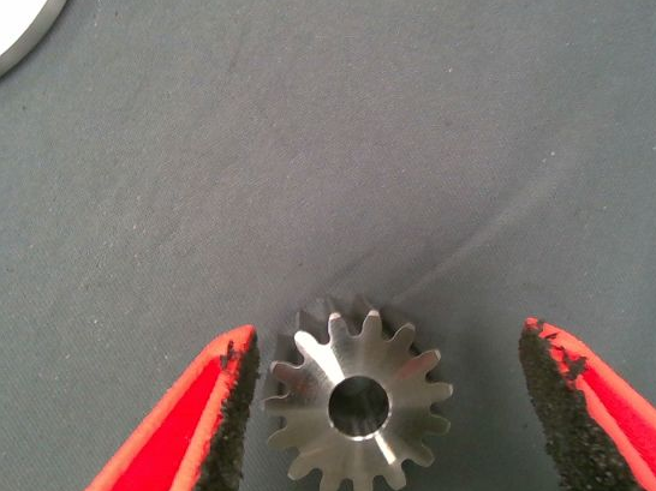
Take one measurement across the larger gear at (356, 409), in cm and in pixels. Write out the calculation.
Actual size ≈ 3.6 cm
Edges: (350, 479), (366, 317)
Size in the image = √((366 - 350)² + (479 - 317)²) = 163 px
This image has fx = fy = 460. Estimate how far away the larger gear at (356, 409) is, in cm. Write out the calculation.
Depth = focal length · actual size / size in the image = 460 · 3.6 / 163 = 10.2 cm
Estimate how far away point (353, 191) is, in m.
0.146
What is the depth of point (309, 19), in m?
0.146
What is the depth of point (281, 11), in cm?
14.5
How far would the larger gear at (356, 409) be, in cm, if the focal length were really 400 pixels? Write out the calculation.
Depth = focal length · actual size / size in the image = 400 · 3.6 / 163 = 8.8 cm
